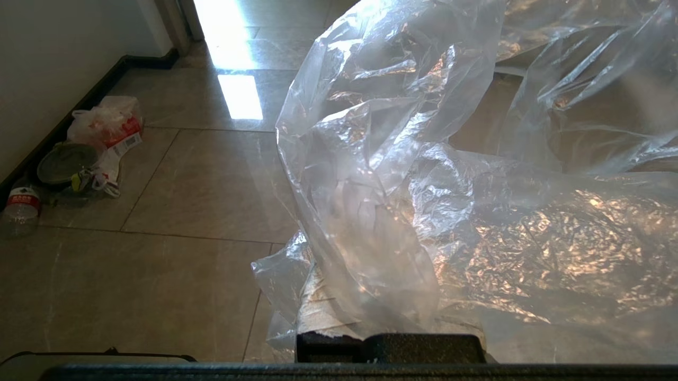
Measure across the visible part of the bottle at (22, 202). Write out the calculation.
True size: about 16.0 cm
Opposite edges: (16, 236), (27, 178)
Apparent size = sqrt((27 - 16)^2 + (236 - 178)^2) = 59 px
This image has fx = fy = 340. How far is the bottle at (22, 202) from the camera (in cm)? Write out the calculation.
Depth = focal length * true size / apparent size = 340 * 16.0 / 59 = 92.2 cm
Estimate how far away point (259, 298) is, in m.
0.744
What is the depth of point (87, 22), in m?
1.172
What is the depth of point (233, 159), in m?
1.029
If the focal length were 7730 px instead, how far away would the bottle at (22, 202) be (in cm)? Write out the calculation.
Depth = focal length * true size / apparent size = 7730 * 16.0 / 59 = 2096.3 cm
